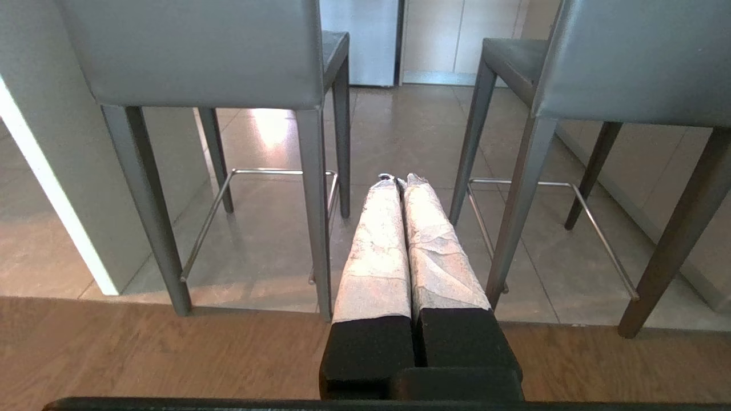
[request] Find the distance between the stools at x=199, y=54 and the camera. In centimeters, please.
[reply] The stools at x=199, y=54 sits about 56.2 centimeters away.
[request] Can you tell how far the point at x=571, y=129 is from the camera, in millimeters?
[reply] It's about 1641 millimeters away.
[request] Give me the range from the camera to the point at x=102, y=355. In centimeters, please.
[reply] Looks like 83.3 centimeters.
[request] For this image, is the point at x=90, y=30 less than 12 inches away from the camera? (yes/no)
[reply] no
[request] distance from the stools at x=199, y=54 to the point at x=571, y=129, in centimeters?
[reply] ~158.7 centimeters
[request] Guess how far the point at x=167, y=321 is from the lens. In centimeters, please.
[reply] I'd estimate 91.5 centimeters.
